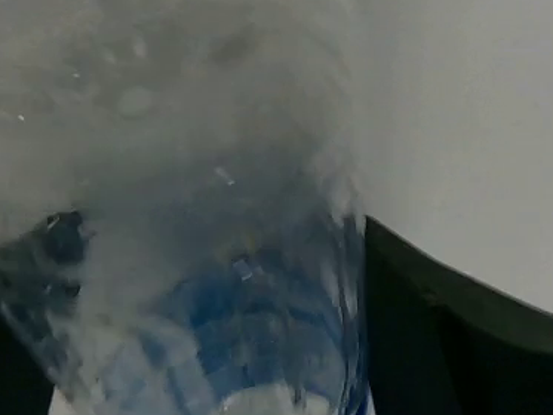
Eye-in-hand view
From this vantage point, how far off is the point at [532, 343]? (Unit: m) 0.07 m.
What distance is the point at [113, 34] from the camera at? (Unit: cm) 11 cm.
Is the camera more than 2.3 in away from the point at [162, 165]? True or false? True.
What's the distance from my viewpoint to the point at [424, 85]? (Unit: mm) 120 mm.
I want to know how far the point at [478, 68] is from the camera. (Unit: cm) 12 cm.
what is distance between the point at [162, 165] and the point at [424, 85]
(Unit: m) 0.06 m.
